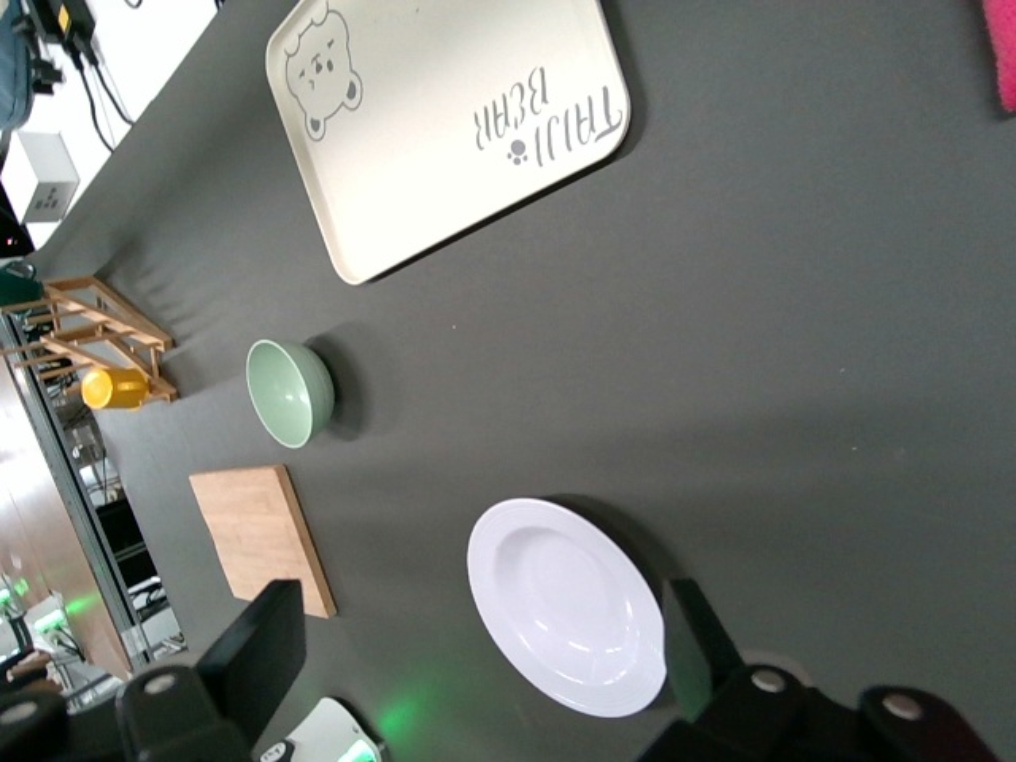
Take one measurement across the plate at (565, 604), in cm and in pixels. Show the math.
True size: about 21.5 cm
Edge pixels: (480, 520), (655, 695)
Size in the image = sqrt((655 - 480)^2 + (695 - 520)^2) = 247 px
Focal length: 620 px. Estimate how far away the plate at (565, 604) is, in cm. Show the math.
Distance from the camera = focal length * true size / size in the image = 620 * 21.5 / 247 = 54.0 cm
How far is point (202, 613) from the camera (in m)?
1.309
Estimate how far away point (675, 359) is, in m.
0.458
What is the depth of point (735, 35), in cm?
37.3
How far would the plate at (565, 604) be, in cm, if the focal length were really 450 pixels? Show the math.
Distance from the camera = focal length * true size / size in the image = 450 * 21.5 / 247 = 39.2 cm
